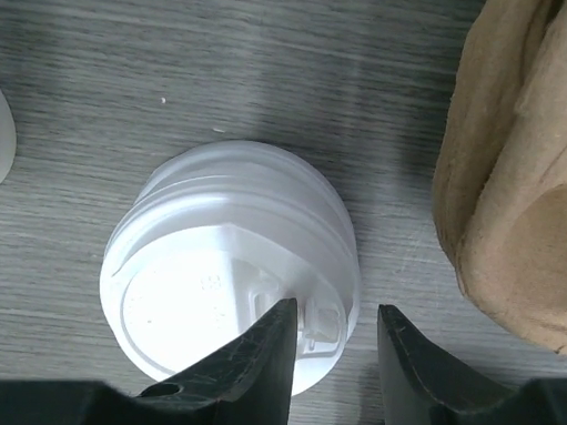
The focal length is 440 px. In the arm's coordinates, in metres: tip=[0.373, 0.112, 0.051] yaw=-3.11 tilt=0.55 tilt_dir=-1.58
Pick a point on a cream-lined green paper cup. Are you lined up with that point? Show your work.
Cream-lined green paper cup: at (0, 121)
Spot straight below the gripper: (335, 314)
Offset right in the image: about -0.115 m
Offset up in the image: about 0.063 m
Image right, in the arm's axes = (cos(yaw), sin(yaw)) = (cos(-3.11), sin(-3.11)) = (-1.000, -0.032)
Image up, in the arm's axes = (-sin(yaw), cos(yaw)) = (0.032, -1.000)
Move = offset right * image right + offset up * image up = -0.115 * (-1.000, -0.032) + 0.063 * (0.032, -1.000) = (0.117, -0.059) m
Target = tip + move = (0.373, 0.112) + (0.117, -0.059) = (0.490, 0.053) m
Length of the move = sqrt(0.117^2 + (-0.059)^2) = 0.131 m
Lined up (within 0.02 m)? 0.131 >= 0.02, so no
